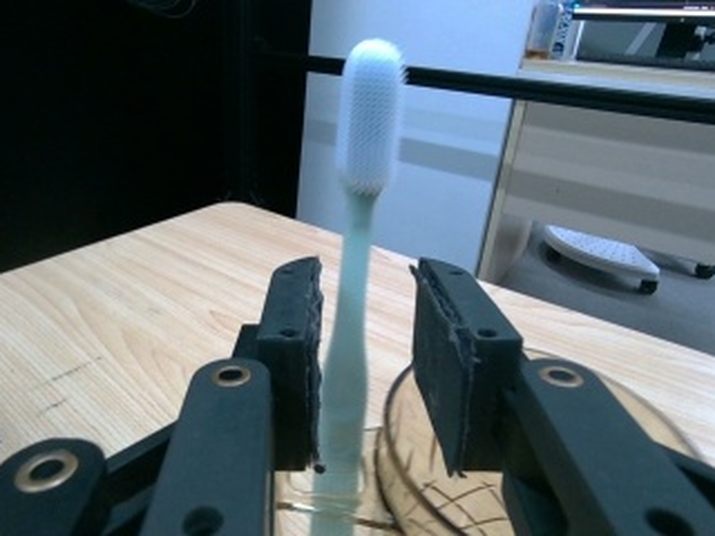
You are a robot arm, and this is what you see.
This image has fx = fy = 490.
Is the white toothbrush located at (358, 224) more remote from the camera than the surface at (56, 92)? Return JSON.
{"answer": false}

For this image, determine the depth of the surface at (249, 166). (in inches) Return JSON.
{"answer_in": 61.1}

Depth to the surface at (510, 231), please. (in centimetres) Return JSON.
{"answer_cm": 173.5}

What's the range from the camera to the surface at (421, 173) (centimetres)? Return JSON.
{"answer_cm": 157.3}

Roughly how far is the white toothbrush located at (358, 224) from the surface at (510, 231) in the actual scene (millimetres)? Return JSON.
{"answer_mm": 1718}

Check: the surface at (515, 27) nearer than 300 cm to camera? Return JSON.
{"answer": true}

